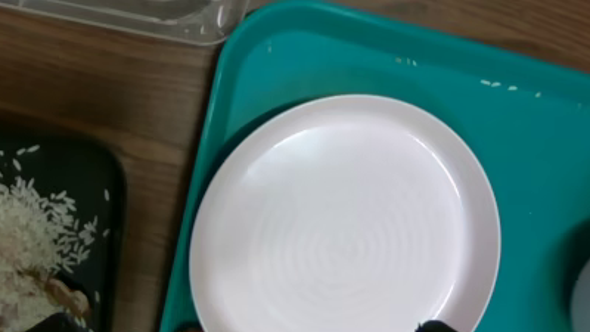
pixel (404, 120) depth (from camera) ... 28.6 centimetres
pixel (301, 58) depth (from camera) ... 28.0 centimetres
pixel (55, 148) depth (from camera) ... 24.9 centimetres
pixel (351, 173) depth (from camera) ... 29.1 centimetres
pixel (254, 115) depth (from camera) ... 27.6 centimetres
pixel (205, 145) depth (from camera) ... 25.9 centimetres
